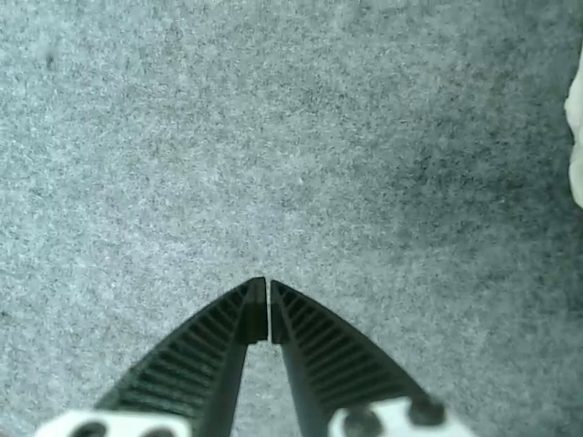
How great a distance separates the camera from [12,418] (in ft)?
0.859

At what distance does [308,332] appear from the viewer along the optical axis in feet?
0.334

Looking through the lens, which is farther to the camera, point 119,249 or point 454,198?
point 119,249

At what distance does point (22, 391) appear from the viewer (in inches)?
10.17

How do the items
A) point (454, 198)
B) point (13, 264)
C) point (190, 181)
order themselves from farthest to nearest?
point (13, 264) → point (190, 181) → point (454, 198)

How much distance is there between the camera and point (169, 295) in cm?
23.7

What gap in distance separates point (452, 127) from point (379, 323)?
10.6 centimetres

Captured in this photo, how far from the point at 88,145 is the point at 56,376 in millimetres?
143

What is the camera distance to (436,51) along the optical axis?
201 mm

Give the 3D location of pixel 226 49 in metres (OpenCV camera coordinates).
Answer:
(-0.034, -0.091, 0.221)

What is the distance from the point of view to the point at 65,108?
0.789ft

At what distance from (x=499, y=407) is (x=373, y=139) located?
0.488ft

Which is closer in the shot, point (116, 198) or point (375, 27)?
point (375, 27)

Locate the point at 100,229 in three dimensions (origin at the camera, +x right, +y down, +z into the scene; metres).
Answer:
(-0.111, 0.006, 0.242)

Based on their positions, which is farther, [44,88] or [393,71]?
[44,88]

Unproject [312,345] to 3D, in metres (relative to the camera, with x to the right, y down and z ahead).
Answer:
(0.005, 0.030, 0.096)

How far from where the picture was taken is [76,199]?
0.243m

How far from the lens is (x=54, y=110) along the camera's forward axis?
0.242 m

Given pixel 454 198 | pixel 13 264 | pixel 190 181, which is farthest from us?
pixel 13 264

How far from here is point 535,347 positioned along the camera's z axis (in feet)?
0.666

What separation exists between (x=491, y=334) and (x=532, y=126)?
103mm

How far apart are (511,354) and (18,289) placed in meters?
0.283

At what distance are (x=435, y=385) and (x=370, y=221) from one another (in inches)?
3.56
